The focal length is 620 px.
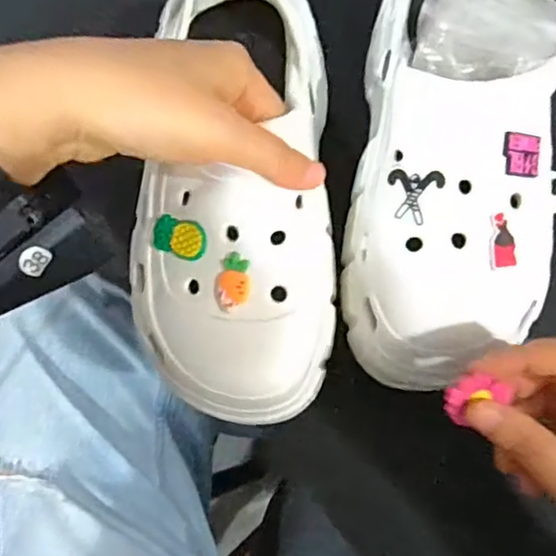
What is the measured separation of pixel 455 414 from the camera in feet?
0.846

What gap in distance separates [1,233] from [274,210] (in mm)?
118

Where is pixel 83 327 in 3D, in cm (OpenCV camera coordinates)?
(-15.0, 4.1, 49.1)

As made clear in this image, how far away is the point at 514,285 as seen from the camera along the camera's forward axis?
0.305 metres

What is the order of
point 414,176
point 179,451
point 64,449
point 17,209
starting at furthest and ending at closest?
point 179,451, point 64,449, point 414,176, point 17,209

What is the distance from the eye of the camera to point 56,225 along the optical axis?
27.2 cm

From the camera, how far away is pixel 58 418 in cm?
46.6

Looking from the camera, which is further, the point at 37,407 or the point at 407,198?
the point at 37,407

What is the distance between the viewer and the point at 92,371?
1.616ft

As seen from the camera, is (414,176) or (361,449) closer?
(414,176)

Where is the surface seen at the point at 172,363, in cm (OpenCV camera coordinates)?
(-5.3, 4.5, 31.5)

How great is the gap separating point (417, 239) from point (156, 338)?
14.2 centimetres

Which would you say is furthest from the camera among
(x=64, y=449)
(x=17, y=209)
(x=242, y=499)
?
(x=242, y=499)

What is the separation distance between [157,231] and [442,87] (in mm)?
160

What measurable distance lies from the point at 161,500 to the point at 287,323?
0.261 m

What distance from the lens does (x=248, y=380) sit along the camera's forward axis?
0.308 meters

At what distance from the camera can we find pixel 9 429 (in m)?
0.479

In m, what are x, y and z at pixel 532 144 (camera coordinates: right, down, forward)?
(0.127, -0.066, 0.308)

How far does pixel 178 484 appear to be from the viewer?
20.26 inches

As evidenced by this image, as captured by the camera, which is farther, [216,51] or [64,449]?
[64,449]

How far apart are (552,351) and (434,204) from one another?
0.093 m

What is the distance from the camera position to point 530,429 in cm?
24.7

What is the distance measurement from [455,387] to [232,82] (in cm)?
16.1
